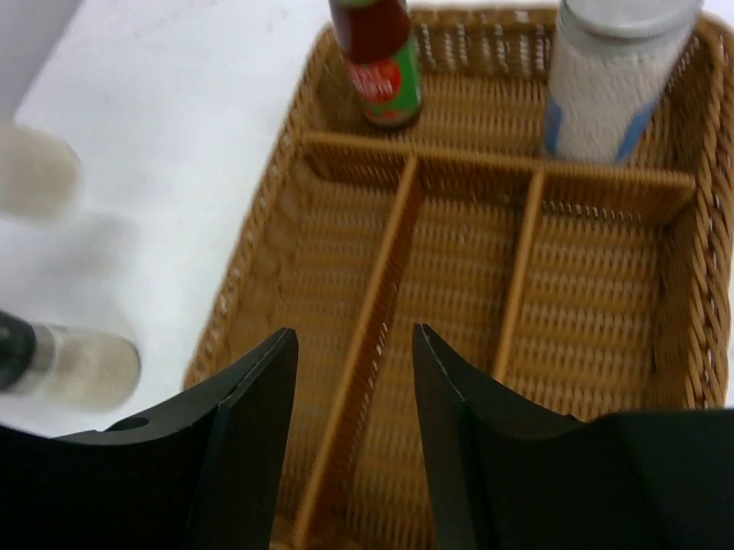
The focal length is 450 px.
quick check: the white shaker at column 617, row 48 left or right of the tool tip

right

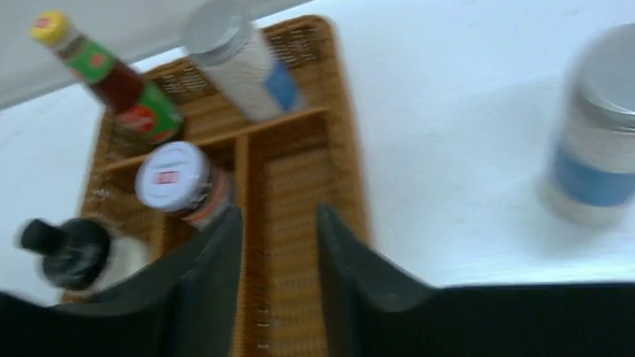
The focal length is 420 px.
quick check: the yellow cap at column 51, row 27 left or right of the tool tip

left

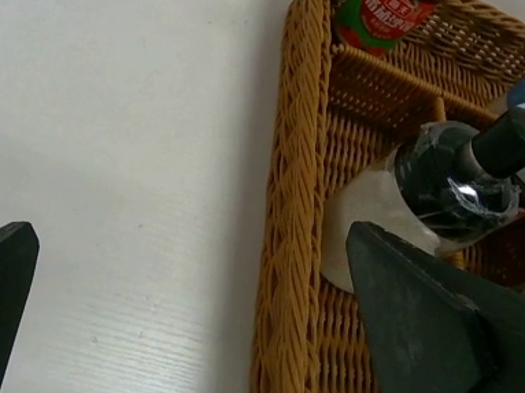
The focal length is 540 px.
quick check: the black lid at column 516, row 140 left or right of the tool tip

right

